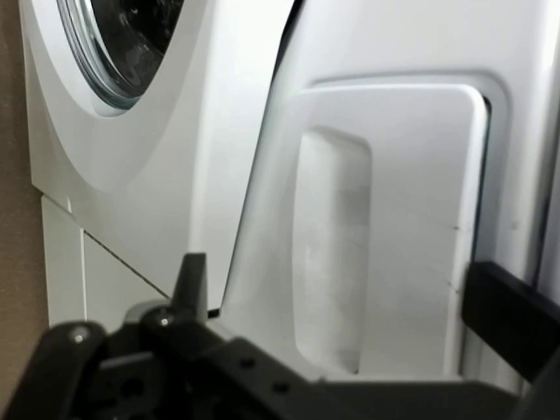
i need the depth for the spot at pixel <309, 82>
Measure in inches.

8.2 in

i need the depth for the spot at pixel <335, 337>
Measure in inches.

8.9 in

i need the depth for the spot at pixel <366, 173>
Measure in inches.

7.7 in

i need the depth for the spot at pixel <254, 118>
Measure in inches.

8.6 in

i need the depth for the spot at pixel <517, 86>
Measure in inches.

5.9 in

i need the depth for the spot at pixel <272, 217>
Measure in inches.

9.5 in

